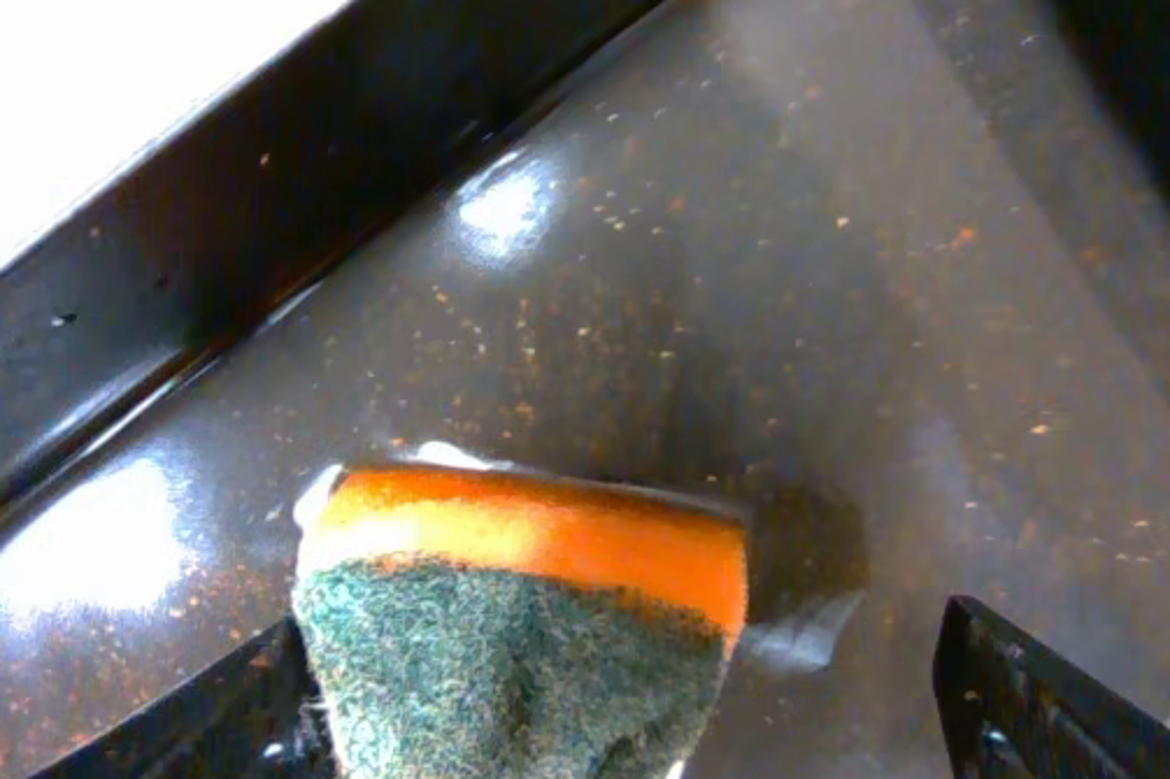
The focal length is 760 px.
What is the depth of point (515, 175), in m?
0.108
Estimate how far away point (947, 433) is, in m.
0.118
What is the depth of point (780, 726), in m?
0.121
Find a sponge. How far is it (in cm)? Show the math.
Position in the image: (519, 603)
Endpoints: (303, 627), (740, 627)
Span in the image = 740 - 303 = 437 px
True span: about 5.1 cm
Depth = focal length * true span / span in the image = 760 * 5.1 / 437 = 8.9 cm
